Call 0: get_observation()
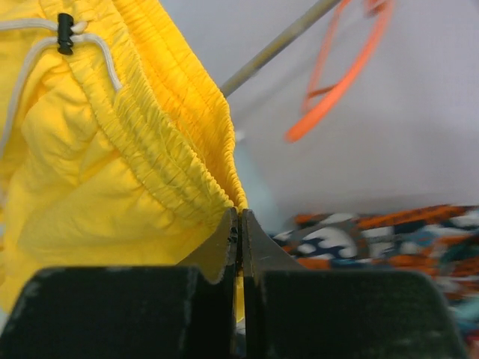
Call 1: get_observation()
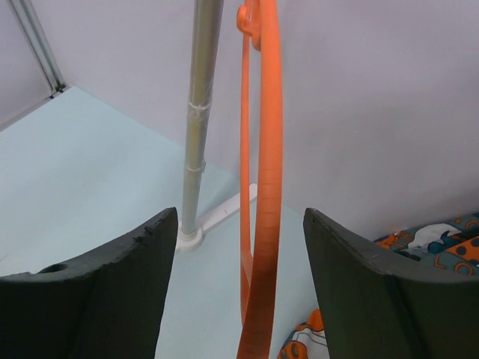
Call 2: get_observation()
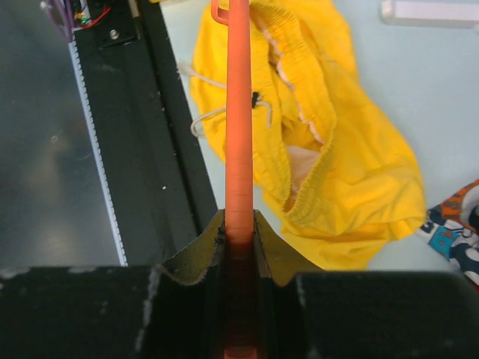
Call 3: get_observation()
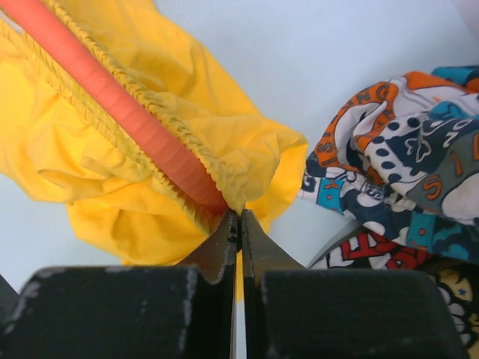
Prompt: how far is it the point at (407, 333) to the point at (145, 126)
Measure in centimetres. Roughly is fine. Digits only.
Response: 13

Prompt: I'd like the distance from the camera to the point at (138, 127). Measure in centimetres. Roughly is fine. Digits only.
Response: 14

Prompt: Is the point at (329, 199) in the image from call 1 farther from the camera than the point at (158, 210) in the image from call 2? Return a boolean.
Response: true

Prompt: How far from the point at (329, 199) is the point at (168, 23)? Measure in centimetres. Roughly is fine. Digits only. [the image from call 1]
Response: 41

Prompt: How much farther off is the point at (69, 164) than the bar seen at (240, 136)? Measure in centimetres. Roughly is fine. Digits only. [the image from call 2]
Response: 36

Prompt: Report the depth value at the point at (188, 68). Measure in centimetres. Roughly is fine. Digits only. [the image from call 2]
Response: 44

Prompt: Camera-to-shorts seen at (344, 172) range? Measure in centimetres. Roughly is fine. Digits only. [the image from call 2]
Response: 40

